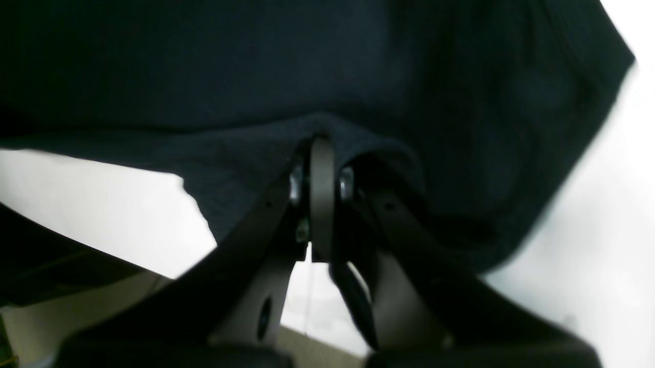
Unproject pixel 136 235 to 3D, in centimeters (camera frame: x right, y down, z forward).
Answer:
(-18.6, 5.0, 27.1)

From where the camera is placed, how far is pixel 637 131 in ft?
0.486

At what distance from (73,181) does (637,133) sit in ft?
1.523

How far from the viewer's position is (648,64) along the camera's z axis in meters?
0.143

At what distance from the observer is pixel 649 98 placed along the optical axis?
0.145 metres

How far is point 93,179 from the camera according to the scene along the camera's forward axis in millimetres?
284

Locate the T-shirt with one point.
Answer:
(255, 77)

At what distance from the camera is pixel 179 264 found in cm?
25.5

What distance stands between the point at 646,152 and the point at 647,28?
65 mm

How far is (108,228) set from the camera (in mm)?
286

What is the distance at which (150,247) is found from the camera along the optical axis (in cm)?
26.5

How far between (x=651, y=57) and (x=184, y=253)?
34.2 cm

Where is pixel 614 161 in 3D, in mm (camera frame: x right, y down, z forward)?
(158, -13, 152)

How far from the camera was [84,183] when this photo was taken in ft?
0.954
